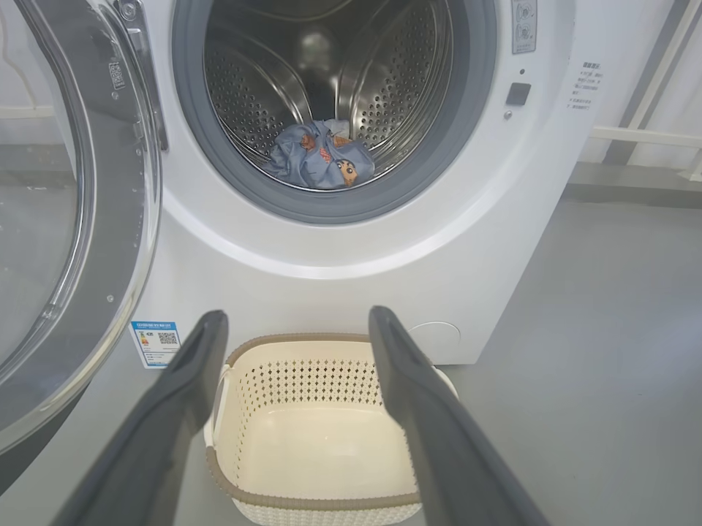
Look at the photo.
From the camera, how far is the cream basket seen at 316,438?
A: 531 mm
B: 751 mm
A
Find which of the white washing machine seen at 484,241 and the surface at 700,105 lies farther from the camera.
A: the white washing machine seen at 484,241
B: the surface at 700,105
B
Which one is farther, camera-wise: the surface at 163,353 or the surface at 608,163?
A: the surface at 163,353
B: the surface at 608,163
B
What is the direct line distance between the surface at 541,478 and the white washing machine seen at 484,241?
A: 337 mm
B: 590 mm
A
what depth is the surface at 264,369 at
A: 1071 mm
B: 507 mm
B
